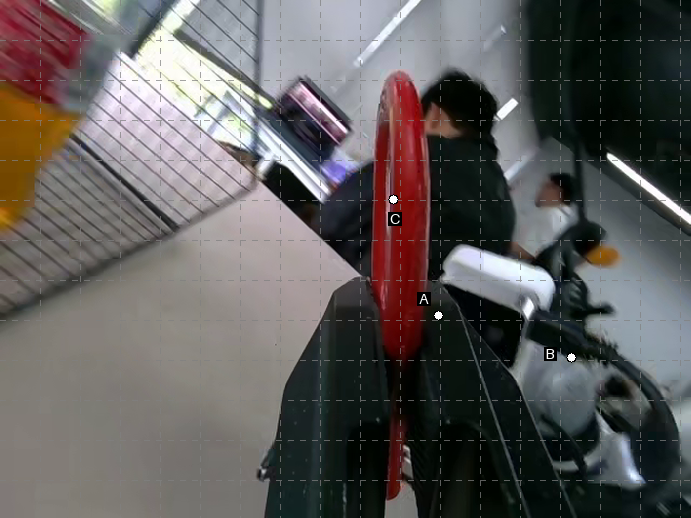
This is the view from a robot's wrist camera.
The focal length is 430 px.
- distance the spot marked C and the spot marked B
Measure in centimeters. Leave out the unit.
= 15.6
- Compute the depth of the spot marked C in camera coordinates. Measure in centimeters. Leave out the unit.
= 6.4
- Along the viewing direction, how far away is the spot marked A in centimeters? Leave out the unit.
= 7.2
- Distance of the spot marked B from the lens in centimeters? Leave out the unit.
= 18.1
